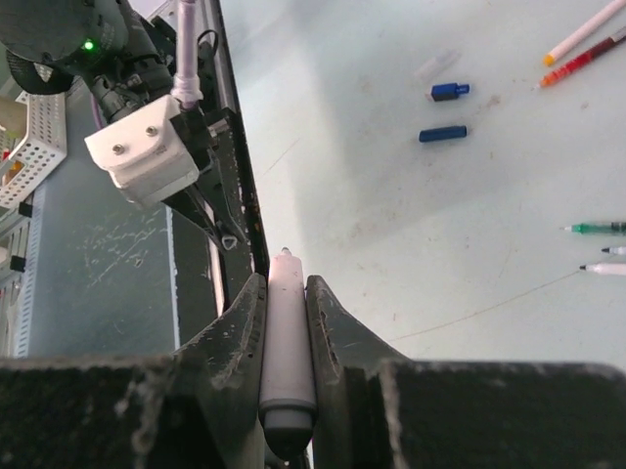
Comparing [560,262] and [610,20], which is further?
[610,20]

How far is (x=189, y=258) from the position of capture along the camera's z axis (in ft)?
1.728

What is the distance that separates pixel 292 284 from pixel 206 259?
15.62 inches

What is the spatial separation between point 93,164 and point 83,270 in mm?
212

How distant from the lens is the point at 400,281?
1.249 feet

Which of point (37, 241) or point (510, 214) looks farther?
point (37, 241)

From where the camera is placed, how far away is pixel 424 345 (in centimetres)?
35.3

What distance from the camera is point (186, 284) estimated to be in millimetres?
514

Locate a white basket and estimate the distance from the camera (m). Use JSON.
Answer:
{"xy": [19, 147], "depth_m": 0.740}

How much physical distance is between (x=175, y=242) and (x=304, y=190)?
0.198 metres

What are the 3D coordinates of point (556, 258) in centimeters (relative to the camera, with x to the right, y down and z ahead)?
(18.2, 1.8, 32.5)

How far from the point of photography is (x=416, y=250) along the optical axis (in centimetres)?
38.3

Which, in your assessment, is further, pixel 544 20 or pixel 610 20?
pixel 544 20

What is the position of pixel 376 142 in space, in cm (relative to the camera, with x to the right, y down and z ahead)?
(6.5, -9.7, 44.5)

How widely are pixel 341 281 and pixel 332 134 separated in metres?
0.173

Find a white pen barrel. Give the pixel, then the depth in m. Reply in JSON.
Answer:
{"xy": [287, 337], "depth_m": 0.108}

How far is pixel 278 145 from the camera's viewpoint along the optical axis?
51.8 cm

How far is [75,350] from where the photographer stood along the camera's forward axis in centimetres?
58.9

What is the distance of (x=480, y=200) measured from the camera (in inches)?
14.50
